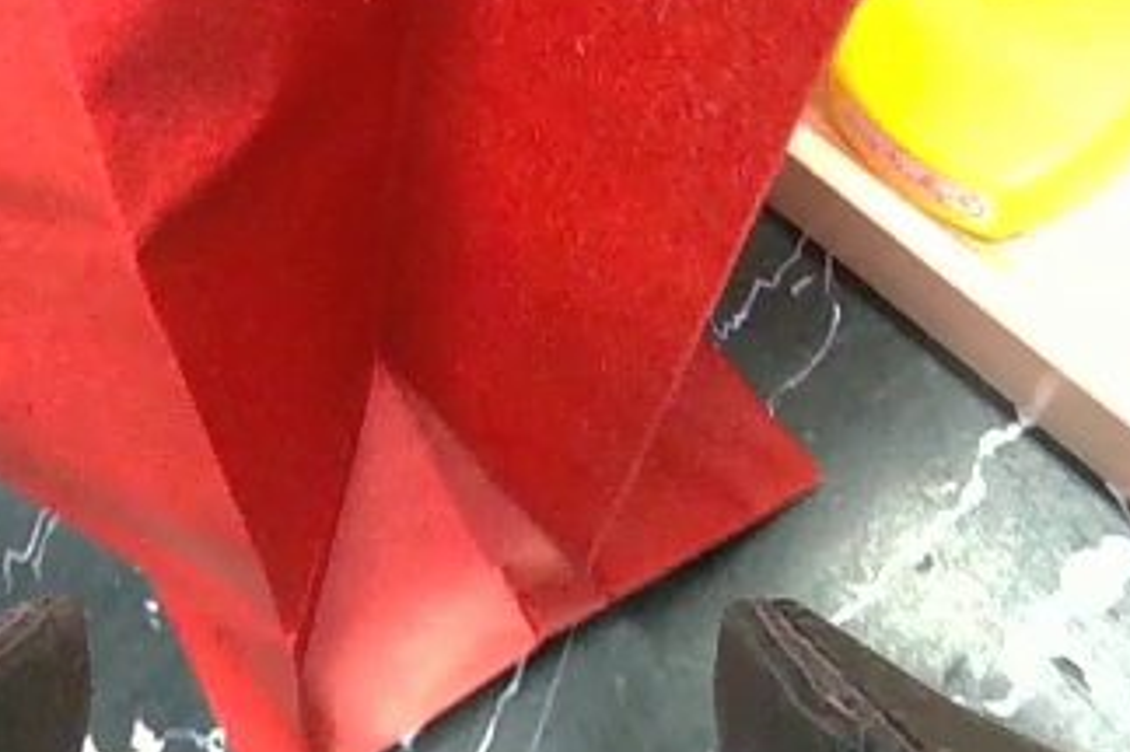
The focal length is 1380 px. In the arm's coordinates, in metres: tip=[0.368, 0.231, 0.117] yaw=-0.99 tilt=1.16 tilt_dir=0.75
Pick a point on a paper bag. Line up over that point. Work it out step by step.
Paper bag: pixel (232, 61)
Going straight down, the gripper lands at: (617, 693)
Error right in the image ~ -0.005 m
Error up in the image ~ 0.050 m
Image right, in the arm's axes = (cos(yaw), sin(yaw)) = (cos(-0.99), sin(-0.99)) = (0.549, -0.836)
Image up, in the arm's axes = (-sin(yaw), cos(yaw)) = (0.836, 0.549)
Move = error right * image right + error up * image up = -0.005 * (0.549, -0.836) + 0.050 * (0.836, 0.549) = (0.039, 0.032) m
New position = tip + move = (0.368, 0.231) + (0.039, 0.032) = (0.407, 0.263) m
Length of the move = sqrt(0.039**2 + 0.032**2) = 0.050 m
Lined up before moving (within 0.02 m)? 0.050 >= 0.02, so no
